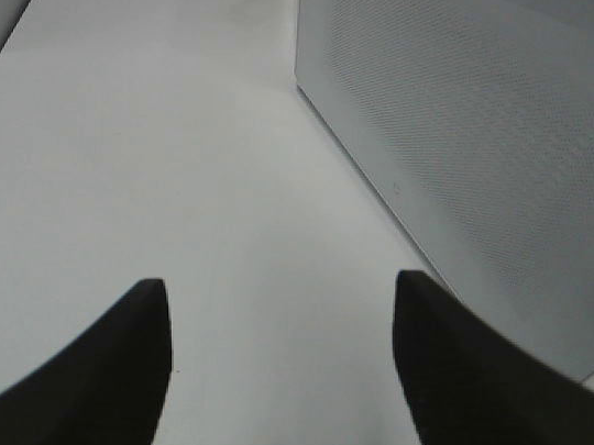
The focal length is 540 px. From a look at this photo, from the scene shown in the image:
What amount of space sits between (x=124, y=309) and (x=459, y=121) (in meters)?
0.273

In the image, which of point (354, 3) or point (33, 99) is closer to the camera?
point (354, 3)

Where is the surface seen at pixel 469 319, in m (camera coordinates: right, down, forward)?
(0.030, 0.017, 0.096)

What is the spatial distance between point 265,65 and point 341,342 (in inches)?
12.55

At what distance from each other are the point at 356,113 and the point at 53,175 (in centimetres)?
26.5

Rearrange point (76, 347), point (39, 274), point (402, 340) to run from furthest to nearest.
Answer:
point (39, 274) > point (402, 340) > point (76, 347)

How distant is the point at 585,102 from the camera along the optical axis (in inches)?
9.52

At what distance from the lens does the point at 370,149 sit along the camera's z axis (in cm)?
44.9

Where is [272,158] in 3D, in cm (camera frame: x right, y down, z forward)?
(-2.2, -5.8, 48.9)

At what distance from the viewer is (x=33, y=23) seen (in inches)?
23.59

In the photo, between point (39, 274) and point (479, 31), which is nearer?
point (479, 31)

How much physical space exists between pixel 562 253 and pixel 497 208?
47 millimetres

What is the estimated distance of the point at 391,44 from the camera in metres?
0.366

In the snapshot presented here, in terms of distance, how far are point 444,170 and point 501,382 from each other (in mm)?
296

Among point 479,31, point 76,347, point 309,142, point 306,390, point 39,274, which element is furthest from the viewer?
point 309,142

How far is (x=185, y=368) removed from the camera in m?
0.368

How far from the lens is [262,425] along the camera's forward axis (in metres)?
0.349

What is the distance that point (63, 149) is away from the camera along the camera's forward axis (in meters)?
0.484

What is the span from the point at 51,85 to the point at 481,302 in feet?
1.470

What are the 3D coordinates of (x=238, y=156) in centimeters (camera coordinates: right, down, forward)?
(-5.3, -6.0, 48.8)

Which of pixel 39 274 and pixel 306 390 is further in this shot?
pixel 39 274

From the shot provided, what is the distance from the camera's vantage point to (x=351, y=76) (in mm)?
434

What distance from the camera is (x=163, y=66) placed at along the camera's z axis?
1.846 ft
